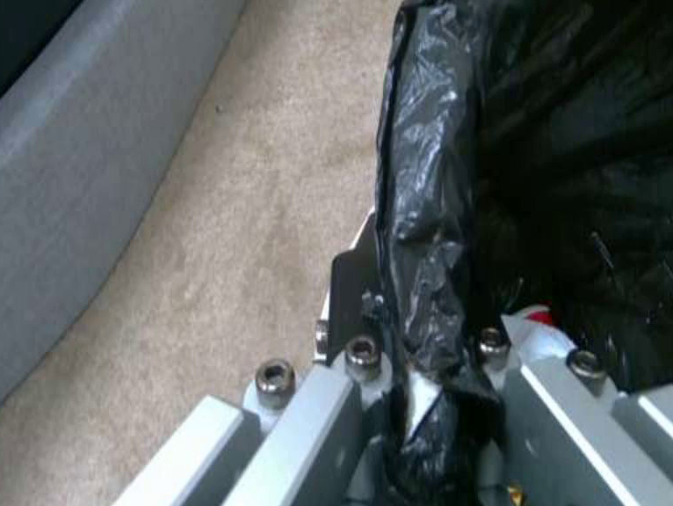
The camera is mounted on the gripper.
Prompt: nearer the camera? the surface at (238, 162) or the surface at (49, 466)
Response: surface at (49, 466)

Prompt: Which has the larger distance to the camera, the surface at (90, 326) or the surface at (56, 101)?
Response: surface at (90, 326)

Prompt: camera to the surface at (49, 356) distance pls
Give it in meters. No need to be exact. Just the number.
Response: 0.49

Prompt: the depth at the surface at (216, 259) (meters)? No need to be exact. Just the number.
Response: 0.53

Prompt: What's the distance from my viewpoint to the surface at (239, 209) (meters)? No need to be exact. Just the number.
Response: 0.56

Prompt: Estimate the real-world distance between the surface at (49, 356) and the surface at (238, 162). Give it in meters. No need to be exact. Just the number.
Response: 0.29

